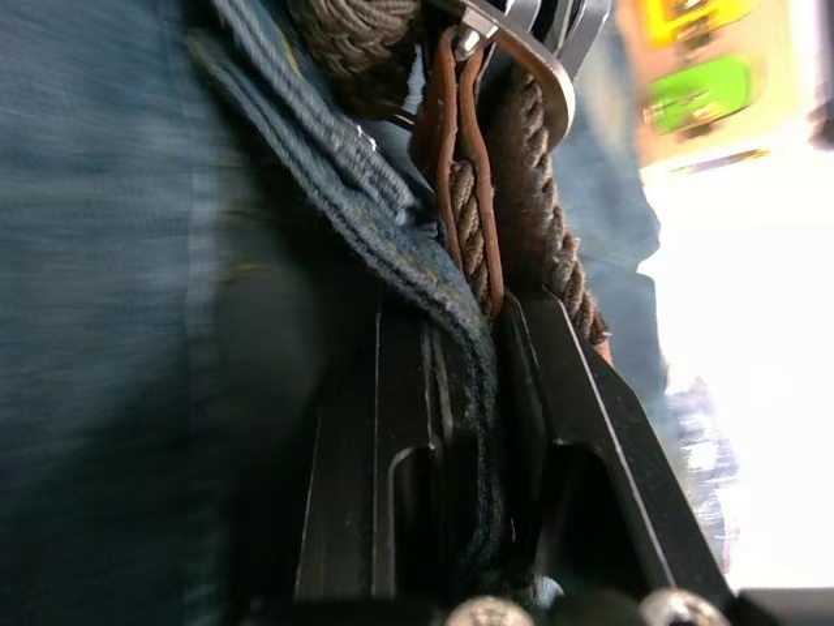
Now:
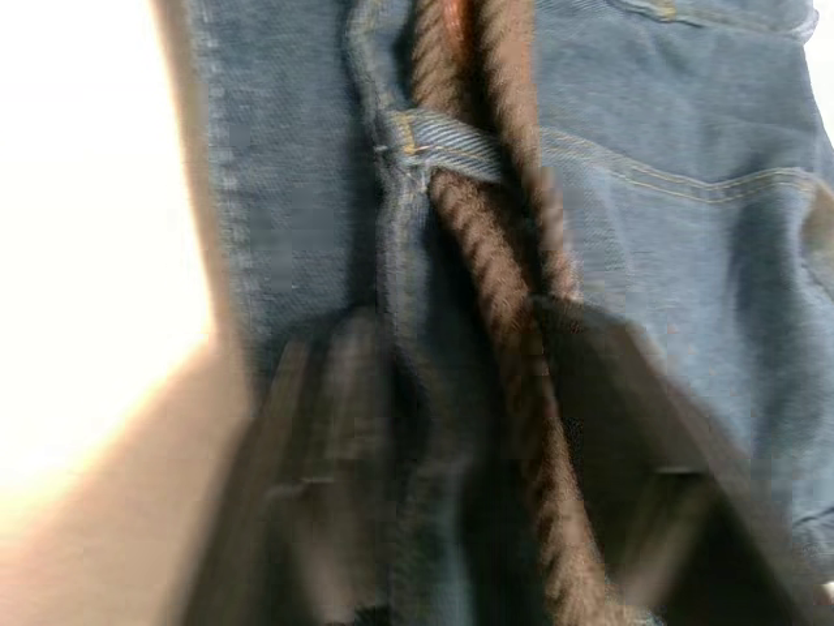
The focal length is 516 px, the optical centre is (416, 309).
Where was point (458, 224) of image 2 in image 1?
moved
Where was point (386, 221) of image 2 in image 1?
moved
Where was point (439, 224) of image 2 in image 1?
moved
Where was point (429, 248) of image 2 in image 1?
moved
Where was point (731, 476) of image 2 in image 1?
on the gripper
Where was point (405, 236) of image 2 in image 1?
moved
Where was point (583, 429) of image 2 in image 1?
on the gripper
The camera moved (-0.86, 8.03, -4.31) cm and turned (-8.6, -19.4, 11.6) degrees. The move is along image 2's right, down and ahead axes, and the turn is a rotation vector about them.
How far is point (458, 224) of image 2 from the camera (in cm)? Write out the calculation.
In image 1: it moved, so can't triangulate
Estimated depth ≈ 9.3 cm
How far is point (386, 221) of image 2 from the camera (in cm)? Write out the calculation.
In image 1: it moved, so can't triangulate
Estimated depth ≈ 9.4 cm
